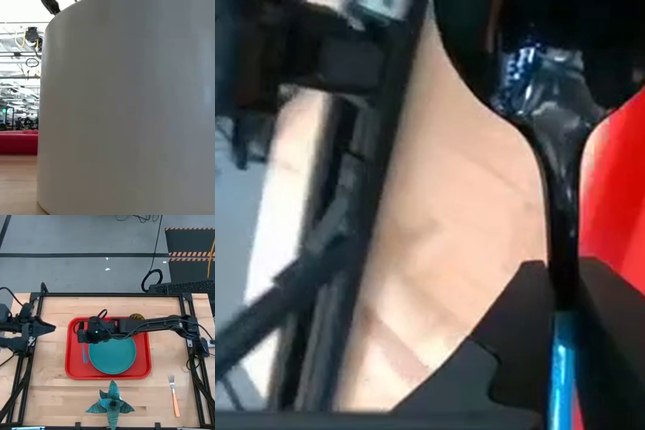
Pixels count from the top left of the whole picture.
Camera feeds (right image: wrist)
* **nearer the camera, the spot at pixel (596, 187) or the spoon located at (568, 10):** the spoon located at (568, 10)
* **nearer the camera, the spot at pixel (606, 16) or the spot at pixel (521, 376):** the spot at pixel (521, 376)
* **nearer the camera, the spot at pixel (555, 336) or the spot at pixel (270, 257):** the spot at pixel (555, 336)
